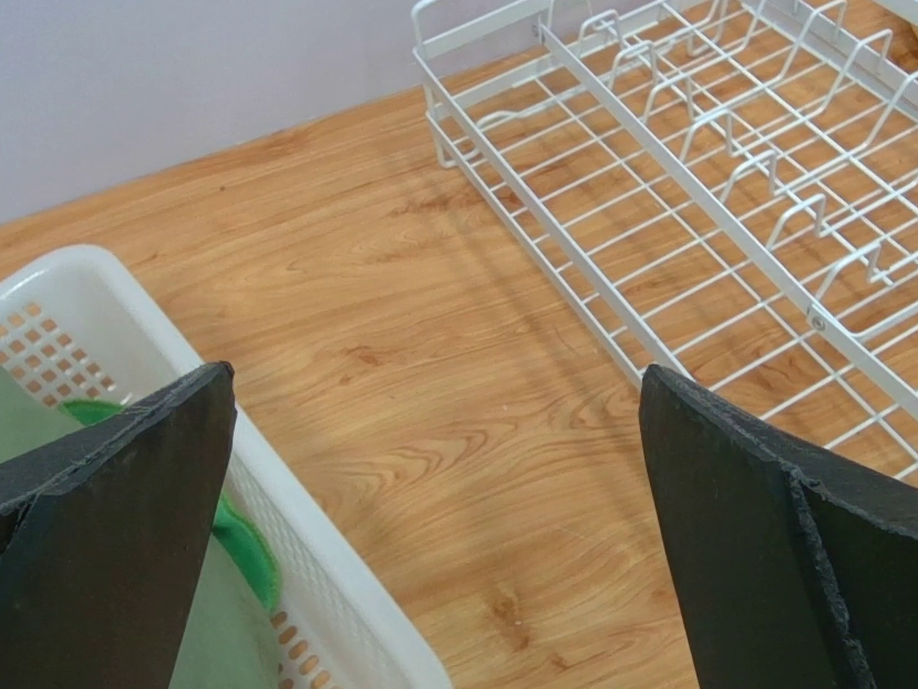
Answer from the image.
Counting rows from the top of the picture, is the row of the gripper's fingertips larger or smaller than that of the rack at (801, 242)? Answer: larger
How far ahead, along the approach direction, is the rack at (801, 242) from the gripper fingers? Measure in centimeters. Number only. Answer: 24.3
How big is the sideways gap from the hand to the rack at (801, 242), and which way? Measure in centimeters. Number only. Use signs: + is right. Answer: 23.1
